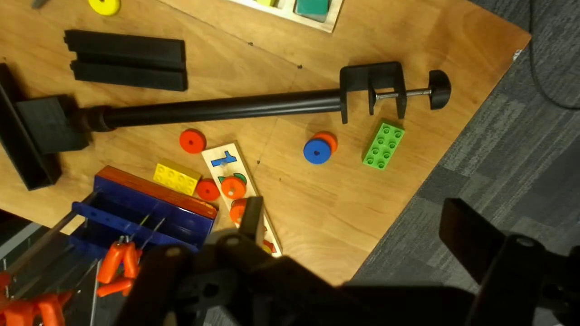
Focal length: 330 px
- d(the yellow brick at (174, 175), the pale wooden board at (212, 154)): 7 centimeters.
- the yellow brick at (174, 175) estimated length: 6 centimeters.
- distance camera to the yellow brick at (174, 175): 50 centimeters.
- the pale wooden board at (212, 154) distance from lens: 48 centimeters.
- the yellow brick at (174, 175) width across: 4 centimeters.
